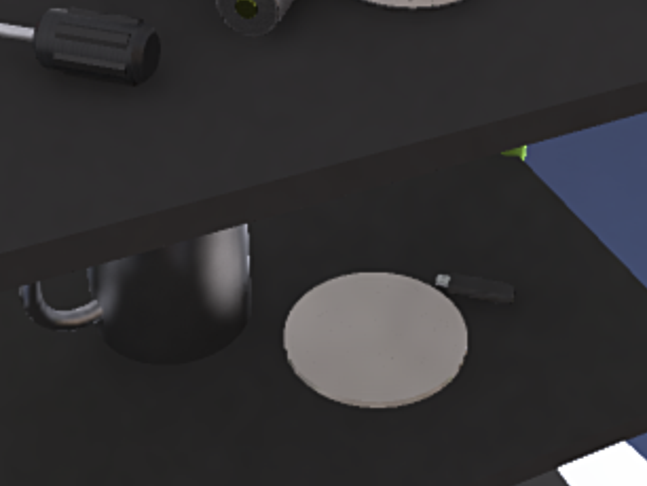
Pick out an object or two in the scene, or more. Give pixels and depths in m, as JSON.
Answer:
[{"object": "screwdriver", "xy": [77, 43], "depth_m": 0.435}, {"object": "coaster", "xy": [375, 339], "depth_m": 0.629}]

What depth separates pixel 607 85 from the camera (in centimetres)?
44.8

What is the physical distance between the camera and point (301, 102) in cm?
43.9

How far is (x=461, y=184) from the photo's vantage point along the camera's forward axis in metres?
0.734

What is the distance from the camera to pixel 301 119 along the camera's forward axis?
431 millimetres

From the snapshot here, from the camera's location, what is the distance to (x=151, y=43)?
43.8cm

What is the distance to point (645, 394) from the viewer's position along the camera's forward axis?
0.604m

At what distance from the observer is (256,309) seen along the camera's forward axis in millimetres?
651
